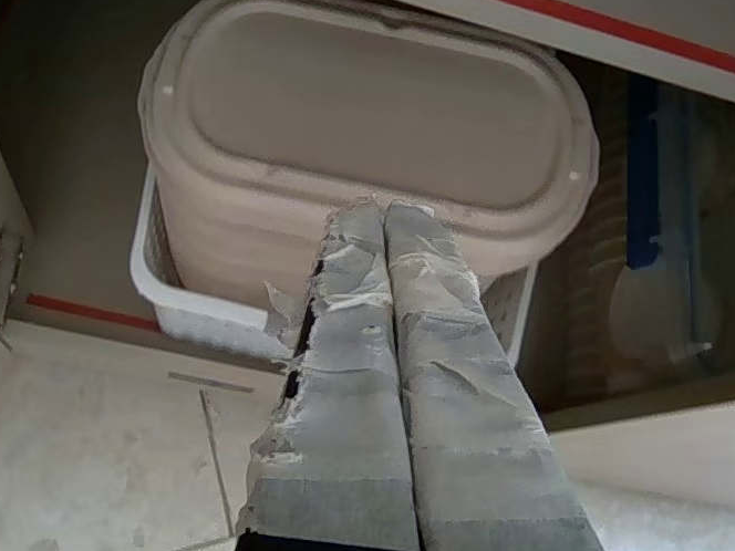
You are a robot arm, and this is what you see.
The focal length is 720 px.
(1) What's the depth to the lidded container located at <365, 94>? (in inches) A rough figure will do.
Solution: 14 inches
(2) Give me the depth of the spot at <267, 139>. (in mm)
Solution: 346 millimetres
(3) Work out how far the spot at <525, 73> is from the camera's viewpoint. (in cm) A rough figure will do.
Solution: 38 centimetres
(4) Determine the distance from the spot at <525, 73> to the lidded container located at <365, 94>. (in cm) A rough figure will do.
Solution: 9 centimetres
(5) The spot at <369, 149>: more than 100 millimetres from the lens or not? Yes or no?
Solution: Yes
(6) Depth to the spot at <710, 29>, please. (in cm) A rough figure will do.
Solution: 30 centimetres
